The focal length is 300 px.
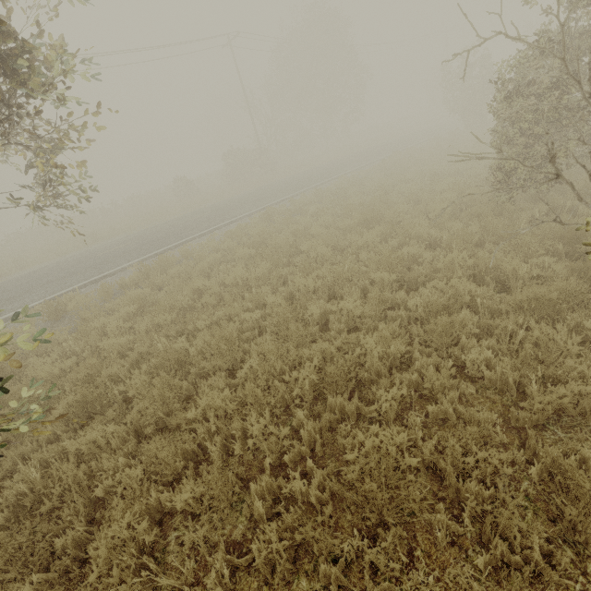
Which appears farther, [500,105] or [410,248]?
[500,105]

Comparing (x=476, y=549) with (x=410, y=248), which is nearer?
(x=476, y=549)

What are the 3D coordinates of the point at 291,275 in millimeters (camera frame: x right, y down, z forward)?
(-112, -535, 7961)

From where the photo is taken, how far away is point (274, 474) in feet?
11.2

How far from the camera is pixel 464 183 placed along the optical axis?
35.9 ft

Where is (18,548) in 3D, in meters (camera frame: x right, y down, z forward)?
(-2.99, 2.74, 3.20)

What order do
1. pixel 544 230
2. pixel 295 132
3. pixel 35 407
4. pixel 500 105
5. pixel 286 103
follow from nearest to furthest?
pixel 35 407 → pixel 544 230 → pixel 500 105 → pixel 286 103 → pixel 295 132

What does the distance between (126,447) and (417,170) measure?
15559 mm

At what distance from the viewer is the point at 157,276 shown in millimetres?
9242

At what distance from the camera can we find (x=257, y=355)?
5.05 metres

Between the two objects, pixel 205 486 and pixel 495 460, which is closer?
pixel 495 460

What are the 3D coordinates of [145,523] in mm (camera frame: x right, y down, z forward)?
(-1452, 2203, 2859)

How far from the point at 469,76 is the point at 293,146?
18.9 meters

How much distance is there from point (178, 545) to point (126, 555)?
0.49 m

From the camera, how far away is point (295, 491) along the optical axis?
10.0 feet

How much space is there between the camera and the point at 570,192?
7672 millimetres

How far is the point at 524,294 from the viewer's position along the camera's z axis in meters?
4.29

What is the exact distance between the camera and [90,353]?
6.53m

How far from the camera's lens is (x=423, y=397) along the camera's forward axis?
12.7 feet

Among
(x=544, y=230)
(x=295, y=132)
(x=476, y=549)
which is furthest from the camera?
(x=295, y=132)

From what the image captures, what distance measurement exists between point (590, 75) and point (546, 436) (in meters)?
4.62

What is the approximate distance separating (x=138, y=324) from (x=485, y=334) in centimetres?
707
